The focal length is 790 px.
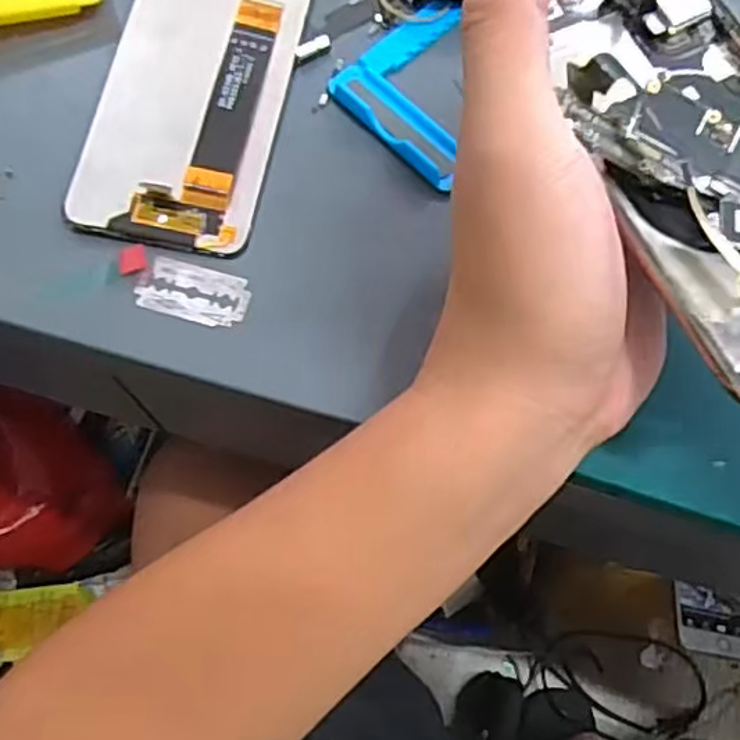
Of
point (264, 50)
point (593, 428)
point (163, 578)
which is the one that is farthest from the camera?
point (264, 50)

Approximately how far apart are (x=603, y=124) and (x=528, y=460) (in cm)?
9.5

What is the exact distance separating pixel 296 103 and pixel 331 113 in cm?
1.5

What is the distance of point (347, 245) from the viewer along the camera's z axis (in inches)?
12.35

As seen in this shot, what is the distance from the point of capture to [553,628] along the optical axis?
0.912 m

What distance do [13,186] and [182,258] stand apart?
76 mm

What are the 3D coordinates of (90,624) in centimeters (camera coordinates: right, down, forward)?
(-9.2, 8.4, 26.2)

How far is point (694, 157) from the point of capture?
220 mm

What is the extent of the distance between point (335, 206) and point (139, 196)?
75 mm

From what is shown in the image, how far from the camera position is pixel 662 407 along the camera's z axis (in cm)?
26.4

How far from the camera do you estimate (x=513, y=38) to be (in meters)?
0.192

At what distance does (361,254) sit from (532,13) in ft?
0.439

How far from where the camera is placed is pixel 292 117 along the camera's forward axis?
12.80 inches

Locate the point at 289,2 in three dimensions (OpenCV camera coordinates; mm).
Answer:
(-34, -156, 342)

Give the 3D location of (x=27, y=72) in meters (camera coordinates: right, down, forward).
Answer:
(-0.140, -0.122, 0.332)

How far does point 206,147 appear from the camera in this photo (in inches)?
12.34

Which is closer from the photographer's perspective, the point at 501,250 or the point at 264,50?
the point at 501,250

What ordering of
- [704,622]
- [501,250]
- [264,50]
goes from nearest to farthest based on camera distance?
[501,250]
[264,50]
[704,622]

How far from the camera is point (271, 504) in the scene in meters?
0.247

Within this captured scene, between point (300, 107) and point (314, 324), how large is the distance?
0.094 metres

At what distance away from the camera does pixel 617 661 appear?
910 mm

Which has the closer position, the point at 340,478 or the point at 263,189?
the point at 340,478

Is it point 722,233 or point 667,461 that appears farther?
point 667,461
